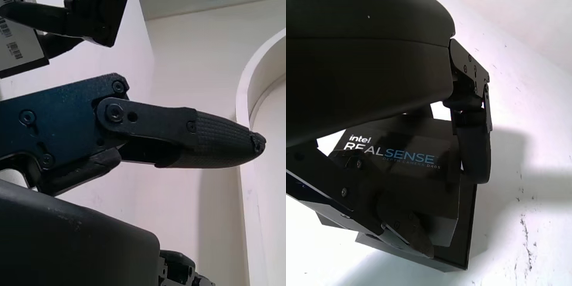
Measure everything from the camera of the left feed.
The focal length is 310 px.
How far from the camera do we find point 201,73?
131.1 cm

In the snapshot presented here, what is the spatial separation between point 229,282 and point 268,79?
2.258 ft

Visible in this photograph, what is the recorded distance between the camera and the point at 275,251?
78.5cm

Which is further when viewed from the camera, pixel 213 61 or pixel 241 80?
pixel 213 61

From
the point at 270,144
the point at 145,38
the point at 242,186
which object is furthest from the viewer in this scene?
the point at 270,144

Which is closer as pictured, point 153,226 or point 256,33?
point 153,226

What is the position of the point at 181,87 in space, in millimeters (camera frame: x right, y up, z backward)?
(162, 230, -1290)

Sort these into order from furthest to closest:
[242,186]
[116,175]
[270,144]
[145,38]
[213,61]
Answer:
[213,61]
[270,144]
[145,38]
[242,186]
[116,175]

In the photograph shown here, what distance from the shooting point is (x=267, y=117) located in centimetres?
105.1

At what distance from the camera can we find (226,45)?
1.387m

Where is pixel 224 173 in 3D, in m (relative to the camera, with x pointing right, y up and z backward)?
(0.267, -0.101, -0.999)

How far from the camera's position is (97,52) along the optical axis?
52.6 centimetres

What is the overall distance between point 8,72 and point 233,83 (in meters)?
1.115

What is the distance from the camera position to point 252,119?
1041 mm

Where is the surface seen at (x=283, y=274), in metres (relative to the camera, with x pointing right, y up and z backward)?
(0.351, -0.328, -0.747)

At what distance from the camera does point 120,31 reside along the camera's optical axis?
2.112 ft

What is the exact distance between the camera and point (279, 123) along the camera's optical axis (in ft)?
3.350

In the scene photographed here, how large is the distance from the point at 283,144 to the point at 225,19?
802 mm

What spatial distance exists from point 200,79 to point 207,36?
0.290m

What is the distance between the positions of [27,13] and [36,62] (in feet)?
0.142

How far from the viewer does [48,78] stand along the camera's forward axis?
1.235 feet

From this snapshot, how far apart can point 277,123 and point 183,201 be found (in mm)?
408

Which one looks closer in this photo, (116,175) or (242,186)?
(116,175)
